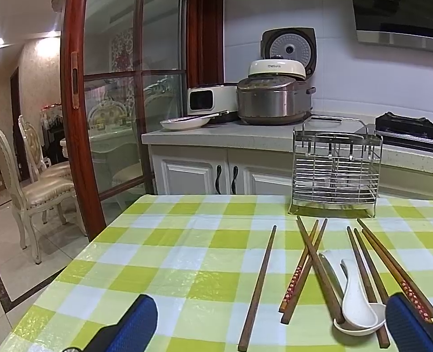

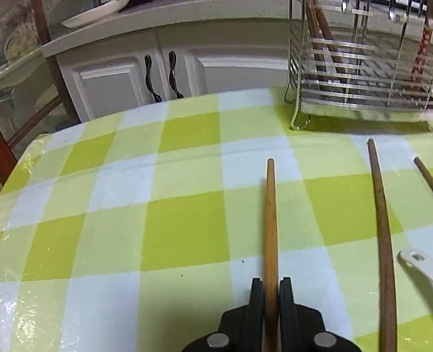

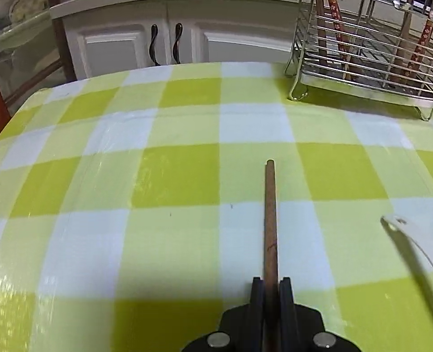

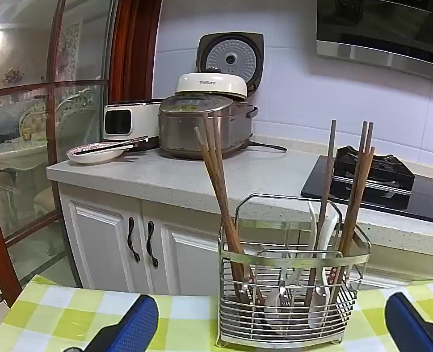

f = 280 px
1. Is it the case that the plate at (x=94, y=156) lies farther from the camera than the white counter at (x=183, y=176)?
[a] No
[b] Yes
[b] Yes
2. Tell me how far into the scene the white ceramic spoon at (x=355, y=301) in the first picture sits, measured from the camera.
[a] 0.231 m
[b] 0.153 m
[a] 0.231 m
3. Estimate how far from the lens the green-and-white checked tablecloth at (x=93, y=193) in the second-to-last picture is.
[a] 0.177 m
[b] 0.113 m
[a] 0.177 m
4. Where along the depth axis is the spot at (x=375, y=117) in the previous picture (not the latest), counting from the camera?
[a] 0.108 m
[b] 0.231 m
[b] 0.231 m
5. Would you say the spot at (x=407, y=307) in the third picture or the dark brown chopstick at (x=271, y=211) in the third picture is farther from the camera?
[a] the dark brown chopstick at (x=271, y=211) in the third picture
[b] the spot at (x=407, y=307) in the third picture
[a] the dark brown chopstick at (x=271, y=211) in the third picture
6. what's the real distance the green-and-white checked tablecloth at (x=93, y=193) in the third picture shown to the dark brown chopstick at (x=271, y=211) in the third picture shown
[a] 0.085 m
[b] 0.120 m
[b] 0.120 m
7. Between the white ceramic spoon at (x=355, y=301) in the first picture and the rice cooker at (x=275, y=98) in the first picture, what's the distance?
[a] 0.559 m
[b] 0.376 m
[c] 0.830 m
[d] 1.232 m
[c] 0.830 m
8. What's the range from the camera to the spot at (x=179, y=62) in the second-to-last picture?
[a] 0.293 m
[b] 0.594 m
[b] 0.594 m
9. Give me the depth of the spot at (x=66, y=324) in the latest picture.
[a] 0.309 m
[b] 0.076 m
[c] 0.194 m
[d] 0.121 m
[a] 0.309 m
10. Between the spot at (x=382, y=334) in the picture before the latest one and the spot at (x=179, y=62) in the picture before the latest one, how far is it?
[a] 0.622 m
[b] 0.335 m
[a] 0.622 m
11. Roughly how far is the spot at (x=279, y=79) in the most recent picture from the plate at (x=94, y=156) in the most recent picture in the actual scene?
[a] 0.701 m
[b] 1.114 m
[a] 0.701 m
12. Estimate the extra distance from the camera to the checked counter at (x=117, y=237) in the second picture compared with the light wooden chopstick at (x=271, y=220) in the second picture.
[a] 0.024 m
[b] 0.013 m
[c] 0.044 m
[a] 0.024 m
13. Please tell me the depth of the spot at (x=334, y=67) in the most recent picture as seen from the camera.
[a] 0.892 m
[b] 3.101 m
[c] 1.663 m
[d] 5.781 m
[a] 0.892 m
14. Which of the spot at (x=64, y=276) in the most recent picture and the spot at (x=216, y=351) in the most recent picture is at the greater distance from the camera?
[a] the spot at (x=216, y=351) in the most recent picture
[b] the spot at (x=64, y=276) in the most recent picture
[b] the spot at (x=64, y=276) in the most recent picture
